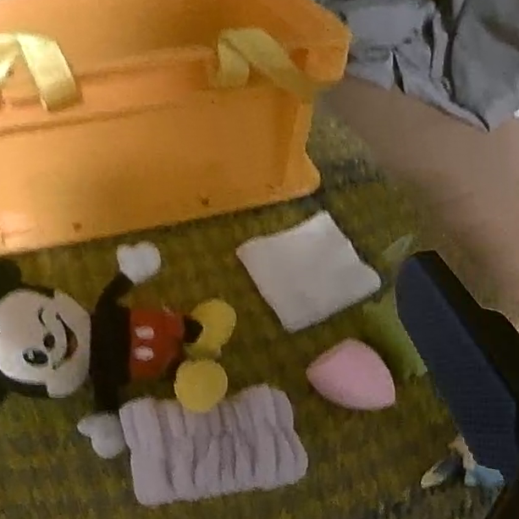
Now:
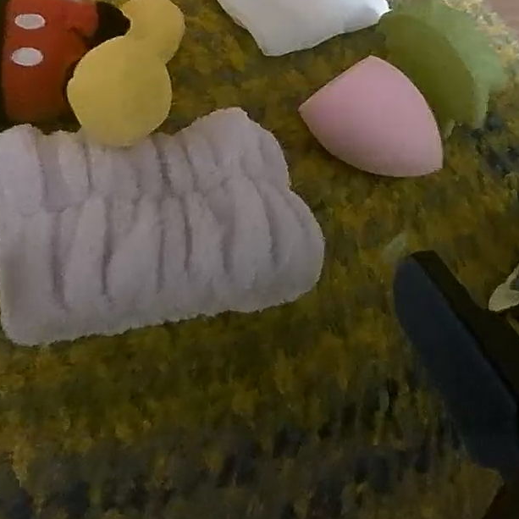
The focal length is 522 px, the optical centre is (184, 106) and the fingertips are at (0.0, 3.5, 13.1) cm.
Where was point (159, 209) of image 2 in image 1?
[220, 442]
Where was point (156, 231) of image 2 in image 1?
[218, 453]
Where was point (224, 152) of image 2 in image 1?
[255, 413]
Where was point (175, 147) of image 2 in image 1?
[229, 408]
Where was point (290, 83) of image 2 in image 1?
[303, 347]
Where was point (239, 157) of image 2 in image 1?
[263, 415]
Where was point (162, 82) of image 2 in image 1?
[223, 380]
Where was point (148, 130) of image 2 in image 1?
[215, 402]
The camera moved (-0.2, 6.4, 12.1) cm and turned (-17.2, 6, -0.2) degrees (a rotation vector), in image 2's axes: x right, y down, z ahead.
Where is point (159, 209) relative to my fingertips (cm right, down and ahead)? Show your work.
In image 1: (220, 442)
Lens distortion: too large to triangulate
Depth ≈ 12.0 cm
Right of the camera = (x - centre x) * depth / focal length = (159 - 184) * 12.0 / 522 = -0.6 cm
Down from the camera = (y - centre y) * depth / focal length = (209 - 106) * 12.0 / 522 = 2.4 cm
Offset = (right, down, depth) - fingertips = (-0.6, 2.4, 12.0) - (0.0, 3.5, 13.1) = (-0.6, -1.1, -1.1) cm
Between the fingers? maybe
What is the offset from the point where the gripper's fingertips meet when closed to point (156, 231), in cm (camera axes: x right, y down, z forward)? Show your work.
In image 1: (218, 453)
Lens distortion: too large to triangulate
Depth ≈ 11.5 cm
Right of the camera = (x - centre x) * depth / focal length = (156 - 184) * 11.5 / 522 = -0.6 cm
Down from the camera = (y - centre y) * depth / focal length = (231 - 106) * 11.5 / 522 = 2.8 cm
Offset = (right, down, depth) - fingertips = (-0.6, 2.8, 11.5) - (0.0, 3.5, 13.1) = (-0.6, -0.7, -1.6) cm
Between the fingers? maybe
